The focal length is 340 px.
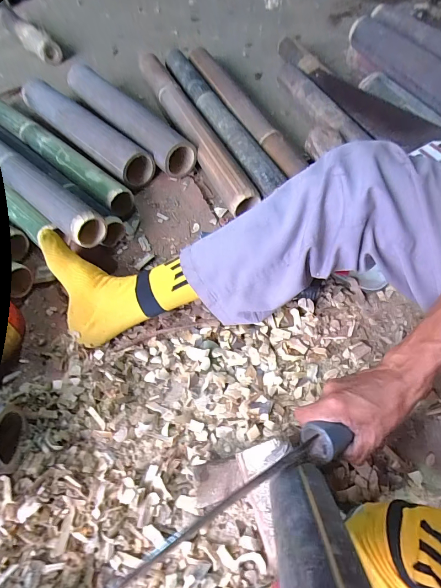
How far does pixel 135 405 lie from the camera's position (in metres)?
0.478

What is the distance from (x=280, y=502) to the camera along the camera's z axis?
0.955 feet

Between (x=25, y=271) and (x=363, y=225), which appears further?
(x=25, y=271)

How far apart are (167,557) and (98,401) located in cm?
20.6

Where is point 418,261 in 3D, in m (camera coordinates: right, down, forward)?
(0.216, -0.035, 0.372)

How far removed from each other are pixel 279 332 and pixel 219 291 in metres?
0.121

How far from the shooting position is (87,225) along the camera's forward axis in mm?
530

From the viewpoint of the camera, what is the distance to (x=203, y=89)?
2.668 feet

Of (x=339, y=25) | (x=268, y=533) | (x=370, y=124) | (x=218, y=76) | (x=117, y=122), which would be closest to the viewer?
(x=268, y=533)

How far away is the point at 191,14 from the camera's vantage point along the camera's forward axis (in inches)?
47.91

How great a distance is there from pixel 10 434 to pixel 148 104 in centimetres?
83.8

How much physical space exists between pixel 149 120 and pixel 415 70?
53.5cm

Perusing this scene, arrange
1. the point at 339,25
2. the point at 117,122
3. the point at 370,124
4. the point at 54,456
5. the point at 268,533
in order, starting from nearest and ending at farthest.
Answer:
the point at 268,533 → the point at 54,456 → the point at 370,124 → the point at 117,122 → the point at 339,25

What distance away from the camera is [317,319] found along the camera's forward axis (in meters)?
0.516

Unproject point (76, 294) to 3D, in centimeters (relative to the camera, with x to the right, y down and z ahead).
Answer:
(-21.3, 0.1, 50.6)

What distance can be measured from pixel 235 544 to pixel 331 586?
0.234 meters

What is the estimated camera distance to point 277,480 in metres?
0.323

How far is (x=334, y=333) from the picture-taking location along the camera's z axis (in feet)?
1.692

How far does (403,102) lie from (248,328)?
53.8 cm

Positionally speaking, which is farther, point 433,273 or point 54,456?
point 54,456

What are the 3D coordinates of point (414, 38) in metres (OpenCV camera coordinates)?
(0.413, -0.541, 0.725)

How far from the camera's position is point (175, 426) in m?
0.461

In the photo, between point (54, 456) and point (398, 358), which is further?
point (54, 456)
